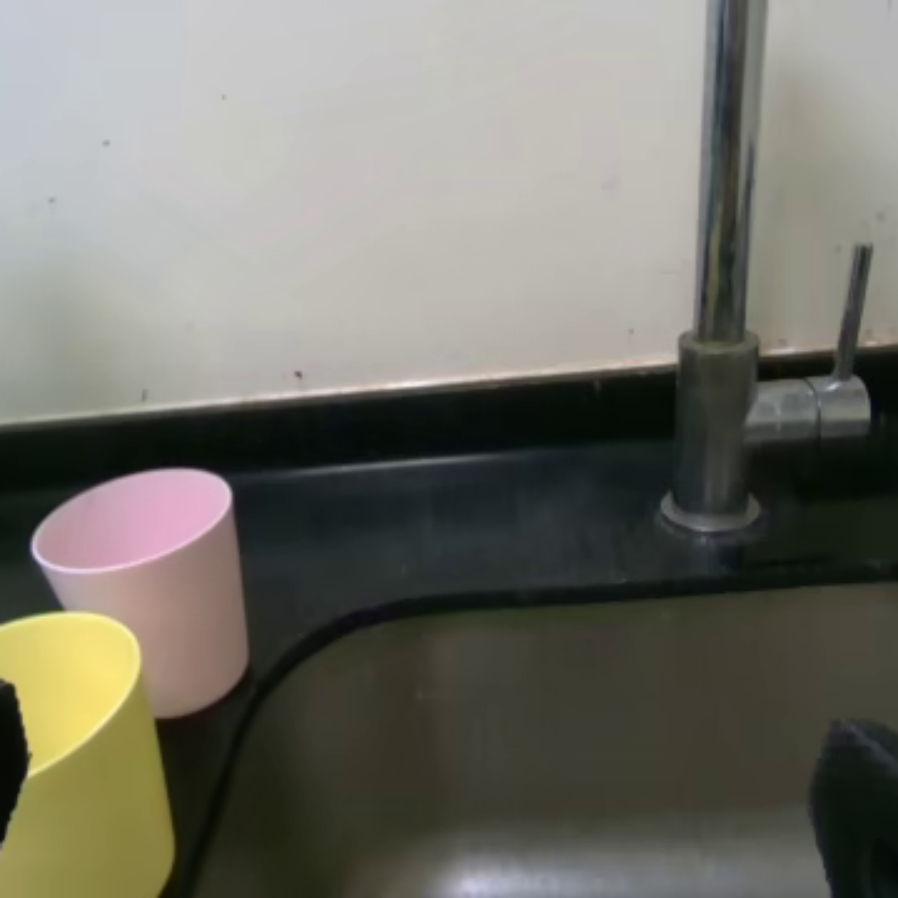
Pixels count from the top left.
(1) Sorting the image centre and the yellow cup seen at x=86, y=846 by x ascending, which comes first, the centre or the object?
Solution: The object
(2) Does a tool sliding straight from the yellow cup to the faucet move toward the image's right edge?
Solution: Yes
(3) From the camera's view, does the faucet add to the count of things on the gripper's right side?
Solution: Yes
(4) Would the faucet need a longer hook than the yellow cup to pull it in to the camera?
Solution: Yes
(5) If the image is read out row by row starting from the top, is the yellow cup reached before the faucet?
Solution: No
